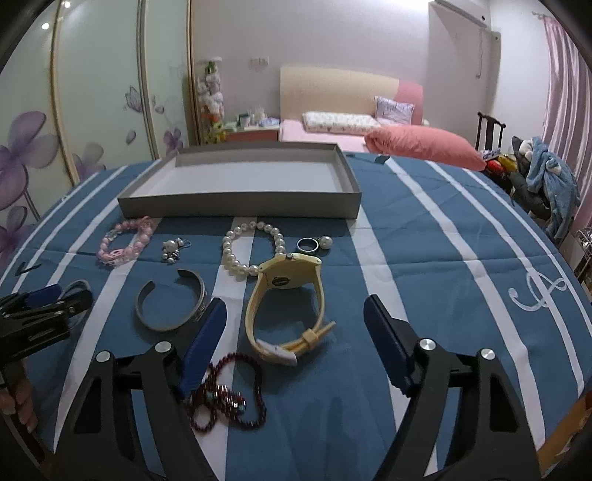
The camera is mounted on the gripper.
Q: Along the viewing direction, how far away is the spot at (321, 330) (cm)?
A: Approximately 13.3 cm.
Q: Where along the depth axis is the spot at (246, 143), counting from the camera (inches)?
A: Depth: 15.9 in.
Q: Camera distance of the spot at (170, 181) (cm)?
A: 35.4 cm, roughly.
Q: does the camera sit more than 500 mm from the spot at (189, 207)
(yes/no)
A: No
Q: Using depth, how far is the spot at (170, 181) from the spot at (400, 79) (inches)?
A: Straight line: 95.7 in.
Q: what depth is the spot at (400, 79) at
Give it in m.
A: About 1.727 m.
